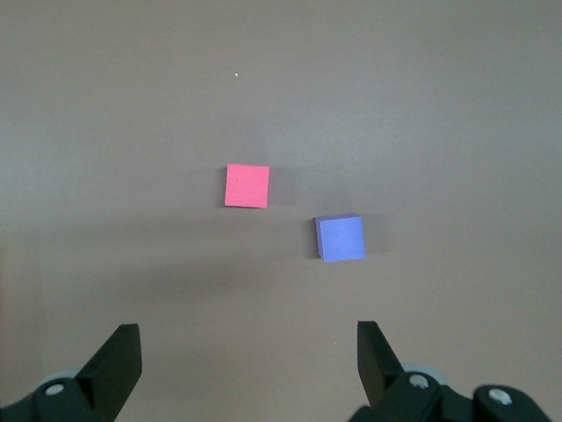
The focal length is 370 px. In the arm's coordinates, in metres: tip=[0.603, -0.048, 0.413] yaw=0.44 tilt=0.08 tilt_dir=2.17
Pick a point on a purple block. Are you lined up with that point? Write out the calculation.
Purple block: pixel (340, 231)
Going straight down, the gripper lands at: (268, 224)
Gap right in the picture ≈ 0.103 m
Gap up in the picture ≈ -0.005 m
Picture right, in the arm's axes = (cos(yaw), sin(yaw)) = (cos(0.44), sin(0.44)) = (0.905, 0.426)
Picture up, in the arm's axes = (-sin(yaw), cos(yaw)) = (-0.426, 0.905)
Move = gap right · picture right + gap up · picture up = 0.103 · (0.905, 0.426) + (-0.005) · (-0.426, 0.905) = (0.095, 0.039) m
New position = tip + move = (0.603, -0.048) + (0.095, 0.039) = (0.698, -0.009) m
Length of the move = √(0.095² + 0.039²) = 0.103 m
Lined up (within 0.02 m)? 0.103 ≥ 0.02, so no
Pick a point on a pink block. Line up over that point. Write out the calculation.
Pink block: pixel (247, 179)
Going straight down, the gripper lands at: (268, 224)
Gap right in the picture ≈ -0.028 m
Gap up in the picture ≈ 0.070 m
Picture right, in the arm's axes = (cos(yaw), sin(yaw)) = (cos(0.44), sin(0.44)) = (0.905, 0.426)
Picture up, in the arm's axes = (-sin(yaw), cos(yaw)) = (-0.426, 0.905)
Move = gap right · picture right + gap up · picture up = -0.028 · (0.905, 0.426) + 0.070 · (-0.426, 0.905) = (-0.055, 0.051) m
New position = tip + move = (0.603, -0.048) + (-0.055, 0.051) = (0.548, 0.003) m
Length of the move = √((-0.055)² + 0.051²) = 0.075 m
Lined up before the move (within 0.02 m)? 0.075 ≥ 0.02, so no
